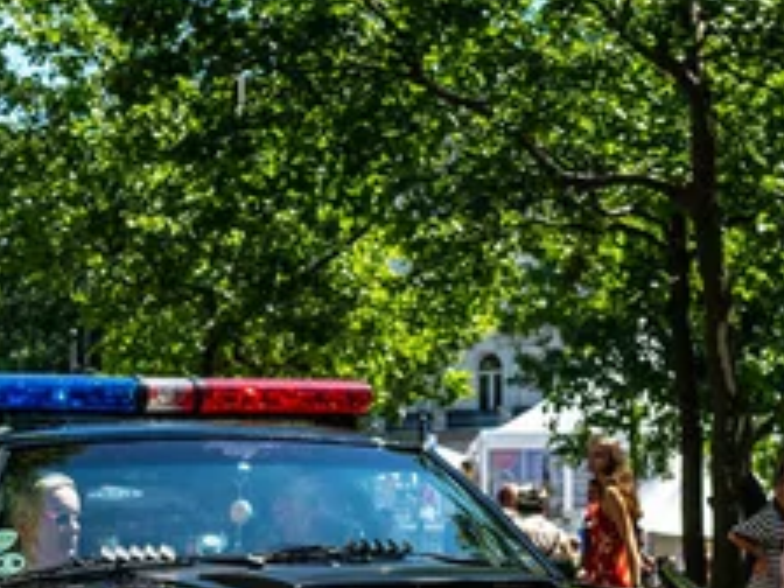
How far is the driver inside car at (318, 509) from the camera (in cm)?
732.0
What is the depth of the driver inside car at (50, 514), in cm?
724.6
